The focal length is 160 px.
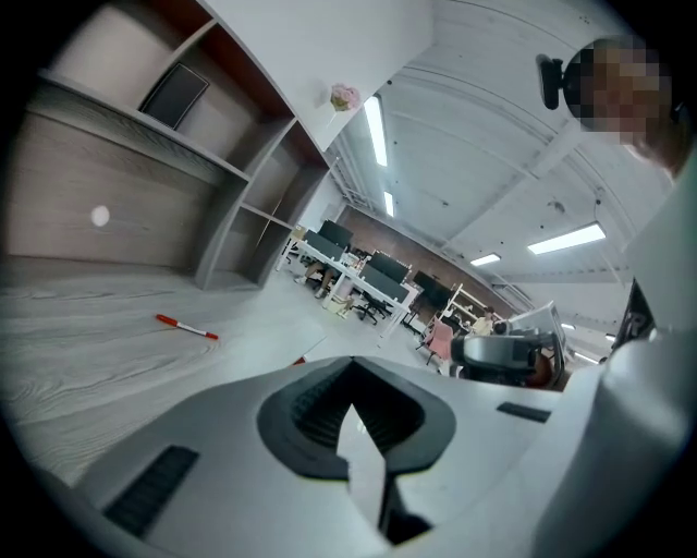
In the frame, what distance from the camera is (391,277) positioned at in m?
2.462

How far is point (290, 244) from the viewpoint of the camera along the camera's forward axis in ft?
9.706

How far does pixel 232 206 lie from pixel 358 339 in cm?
237.7

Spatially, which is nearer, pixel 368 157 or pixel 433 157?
pixel 433 157

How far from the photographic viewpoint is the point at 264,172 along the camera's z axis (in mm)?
463

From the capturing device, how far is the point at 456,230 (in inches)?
134.34

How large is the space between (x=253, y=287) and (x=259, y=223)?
0.814 ft

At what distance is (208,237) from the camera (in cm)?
37.0

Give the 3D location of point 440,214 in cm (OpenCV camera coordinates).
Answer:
(198.6, -142.0, 326.3)

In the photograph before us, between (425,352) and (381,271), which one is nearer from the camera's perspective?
(381,271)

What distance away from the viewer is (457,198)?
247.3 cm

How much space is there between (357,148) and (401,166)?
0.925 m

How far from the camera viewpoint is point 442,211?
3.137 m

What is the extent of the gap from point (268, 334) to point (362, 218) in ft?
16.880

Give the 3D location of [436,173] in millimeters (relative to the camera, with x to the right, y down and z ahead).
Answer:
(1396, -1712, 2264)

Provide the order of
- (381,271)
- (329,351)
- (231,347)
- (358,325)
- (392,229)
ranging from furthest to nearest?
(392,229) → (358,325) → (381,271) → (329,351) → (231,347)

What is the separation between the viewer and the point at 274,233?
1.972ft

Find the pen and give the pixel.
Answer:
(184, 326)
